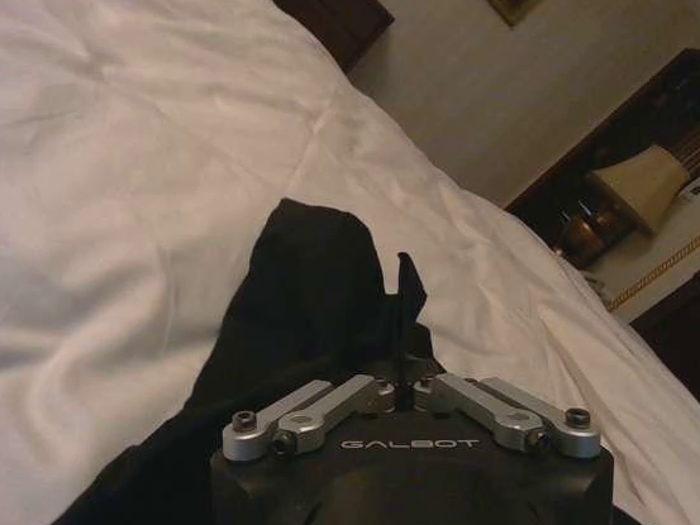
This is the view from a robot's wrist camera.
Operator: I want to know how far the spot at 695,324 is from the camera. (in meters) Answer in JSON.
Robot: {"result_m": 1.90}
Operator: Say the depth of the spot at 27,179. (in meters) Answer in JSON.
Robot: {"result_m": 0.24}
Operator: For my depth test, please say which of the spot at 606,179 and the spot at 557,8 is the farther object. Answer in JSON.
Robot: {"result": "spot at 557,8"}
Operator: Along the viewing direction, how far away is the spot at 647,119 (meters)? Answer in JSON.
Robot: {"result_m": 3.17}
Operator: Are the camera and the spot at 504,17 separated by more than 7 m? Answer in JSON.
Robot: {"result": false}
Operator: Estimate how far from the lens the spot at 425,124 is. (in meters) Answer in JSON.
Robot: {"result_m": 3.46}
